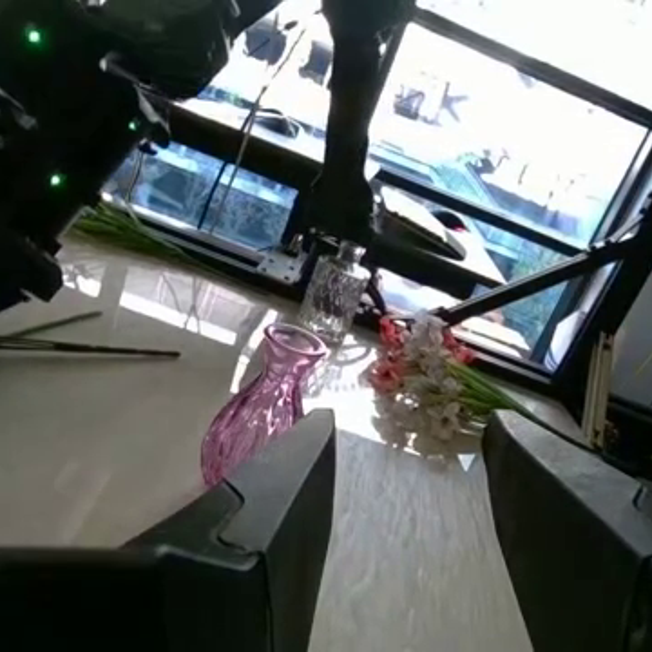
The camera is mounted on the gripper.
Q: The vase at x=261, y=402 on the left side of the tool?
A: Yes
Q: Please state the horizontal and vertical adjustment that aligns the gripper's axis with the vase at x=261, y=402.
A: Left: 6.6 cm, down: 11.5 cm
